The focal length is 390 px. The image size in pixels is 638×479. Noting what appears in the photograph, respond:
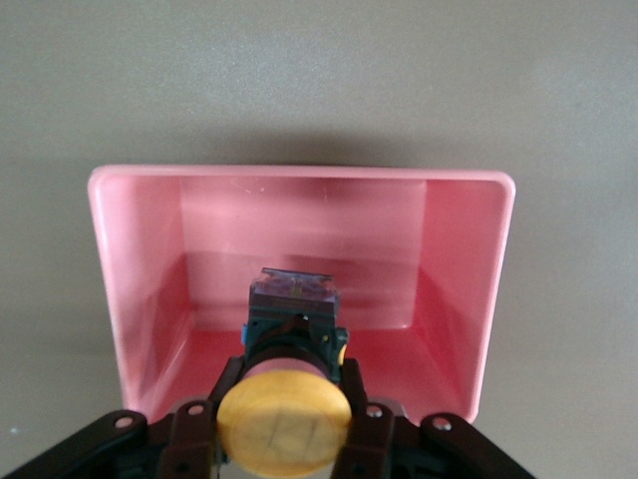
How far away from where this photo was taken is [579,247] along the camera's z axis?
0.22 meters

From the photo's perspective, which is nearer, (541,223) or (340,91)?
(340,91)

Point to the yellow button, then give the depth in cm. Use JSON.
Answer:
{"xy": [284, 419], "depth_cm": 10.5}

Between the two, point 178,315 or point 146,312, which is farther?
point 178,315

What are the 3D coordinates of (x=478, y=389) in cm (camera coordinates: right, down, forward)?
(6.5, 6.2, 16.0)

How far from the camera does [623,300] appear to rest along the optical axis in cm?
23.3

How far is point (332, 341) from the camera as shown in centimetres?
14.5

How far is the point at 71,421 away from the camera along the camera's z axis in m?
0.23

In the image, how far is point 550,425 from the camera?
0.844 ft

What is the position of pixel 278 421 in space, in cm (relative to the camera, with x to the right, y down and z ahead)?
(-1.2, 4.9, 10.5)

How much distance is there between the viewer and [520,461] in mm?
265

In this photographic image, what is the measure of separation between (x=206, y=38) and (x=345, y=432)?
0.569 ft

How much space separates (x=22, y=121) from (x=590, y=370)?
352 mm

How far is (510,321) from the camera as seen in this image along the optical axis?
23.2 cm

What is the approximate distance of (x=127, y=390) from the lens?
0.15m

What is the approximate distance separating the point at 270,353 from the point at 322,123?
0.12 m

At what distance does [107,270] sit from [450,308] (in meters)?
0.14

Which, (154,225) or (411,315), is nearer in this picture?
(154,225)
